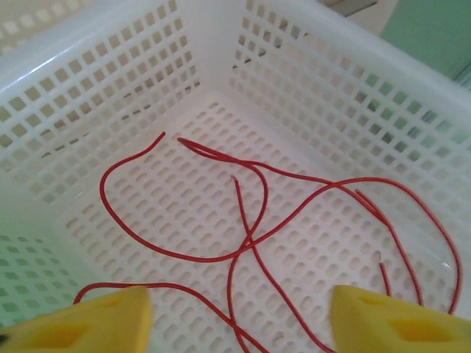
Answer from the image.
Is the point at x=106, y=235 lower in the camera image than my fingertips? no
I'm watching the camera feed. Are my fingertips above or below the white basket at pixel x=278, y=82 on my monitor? below
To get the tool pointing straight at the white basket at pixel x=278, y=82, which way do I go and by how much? right: 33 millimeters and up: 41 millimeters
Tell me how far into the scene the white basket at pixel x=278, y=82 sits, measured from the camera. approx. 250 millimeters
